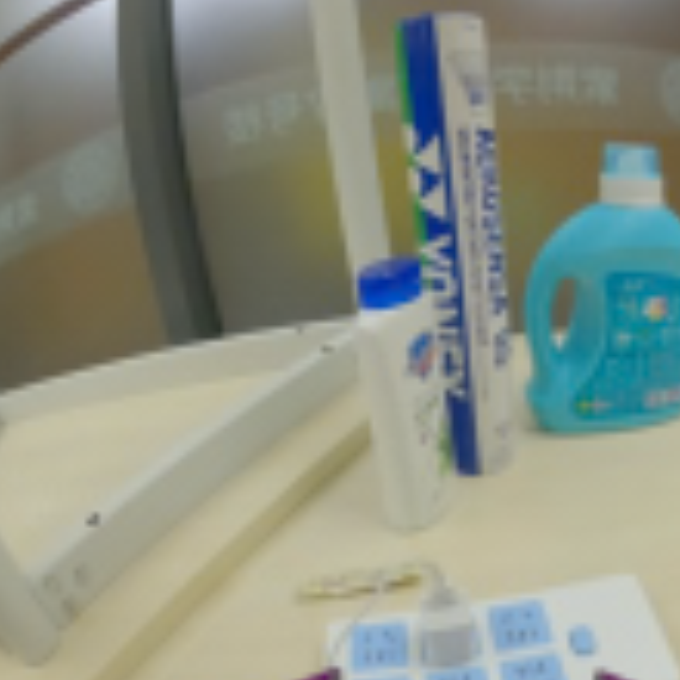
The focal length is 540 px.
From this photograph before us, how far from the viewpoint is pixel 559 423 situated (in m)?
0.49

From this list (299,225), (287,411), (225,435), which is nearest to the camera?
(225,435)

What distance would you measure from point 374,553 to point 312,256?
0.55 metres

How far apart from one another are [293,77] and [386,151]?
0.19m

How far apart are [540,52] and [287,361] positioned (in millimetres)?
586

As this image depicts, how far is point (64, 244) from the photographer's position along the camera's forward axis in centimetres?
88.7

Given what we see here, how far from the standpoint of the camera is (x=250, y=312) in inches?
35.35

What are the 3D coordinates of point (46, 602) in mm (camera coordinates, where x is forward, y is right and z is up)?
(340, -245, -178)

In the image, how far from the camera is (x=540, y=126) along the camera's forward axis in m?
0.74

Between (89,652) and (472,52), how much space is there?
1.665ft

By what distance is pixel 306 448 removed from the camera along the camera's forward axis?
52.5 centimetres

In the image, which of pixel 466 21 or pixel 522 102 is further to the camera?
pixel 522 102

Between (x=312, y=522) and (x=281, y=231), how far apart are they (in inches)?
20.25

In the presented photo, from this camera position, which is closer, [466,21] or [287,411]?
[466,21]

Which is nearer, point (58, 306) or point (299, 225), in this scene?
point (299, 225)

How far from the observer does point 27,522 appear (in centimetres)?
52.4

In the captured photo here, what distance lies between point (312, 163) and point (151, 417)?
0.43 metres

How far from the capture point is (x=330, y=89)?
22.36 inches

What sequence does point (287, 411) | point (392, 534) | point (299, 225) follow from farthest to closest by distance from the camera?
point (299, 225) > point (287, 411) > point (392, 534)

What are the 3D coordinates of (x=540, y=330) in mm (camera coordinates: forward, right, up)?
(483, 185, 13)

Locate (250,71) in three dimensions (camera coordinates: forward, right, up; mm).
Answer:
(750, -160, 422)

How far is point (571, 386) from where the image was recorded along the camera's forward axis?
1.569 feet

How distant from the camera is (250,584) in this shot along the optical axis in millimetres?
398
